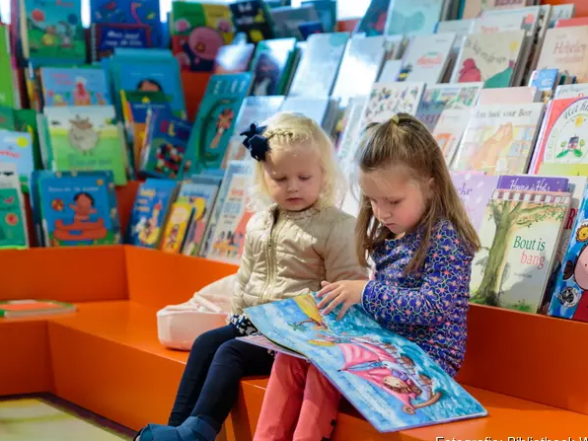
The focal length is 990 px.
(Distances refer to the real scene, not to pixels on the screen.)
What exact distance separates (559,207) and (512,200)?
183mm

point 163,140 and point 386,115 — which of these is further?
point 163,140

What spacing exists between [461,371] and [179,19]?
317 centimetres

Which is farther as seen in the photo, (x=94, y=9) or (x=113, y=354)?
(x=94, y=9)

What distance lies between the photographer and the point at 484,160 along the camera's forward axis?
3.36 metres

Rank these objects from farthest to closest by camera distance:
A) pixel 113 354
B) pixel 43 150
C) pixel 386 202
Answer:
pixel 43 150 > pixel 113 354 > pixel 386 202

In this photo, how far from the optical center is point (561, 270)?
2.85 m

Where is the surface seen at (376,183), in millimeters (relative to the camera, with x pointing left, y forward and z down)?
(-224, 2690, -102)

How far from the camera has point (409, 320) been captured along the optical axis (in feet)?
8.62

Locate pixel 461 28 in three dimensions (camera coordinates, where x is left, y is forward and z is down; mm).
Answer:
(-687, 4062, -791)

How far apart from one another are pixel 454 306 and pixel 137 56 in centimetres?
313

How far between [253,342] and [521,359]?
0.77 m

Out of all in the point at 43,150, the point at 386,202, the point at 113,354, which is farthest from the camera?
the point at 43,150

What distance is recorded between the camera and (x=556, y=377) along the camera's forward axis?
9.01ft

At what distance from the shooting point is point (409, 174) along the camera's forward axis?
2.71 m

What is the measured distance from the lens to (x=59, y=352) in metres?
4.02

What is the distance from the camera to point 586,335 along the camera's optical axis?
2.67 metres

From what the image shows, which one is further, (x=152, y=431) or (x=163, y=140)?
(x=163, y=140)

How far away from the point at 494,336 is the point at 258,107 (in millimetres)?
2178

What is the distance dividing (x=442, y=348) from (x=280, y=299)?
59 cm

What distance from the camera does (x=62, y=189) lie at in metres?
4.73

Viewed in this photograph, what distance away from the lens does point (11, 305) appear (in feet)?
13.9

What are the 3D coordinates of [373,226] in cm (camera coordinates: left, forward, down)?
(-23, 290, 2)
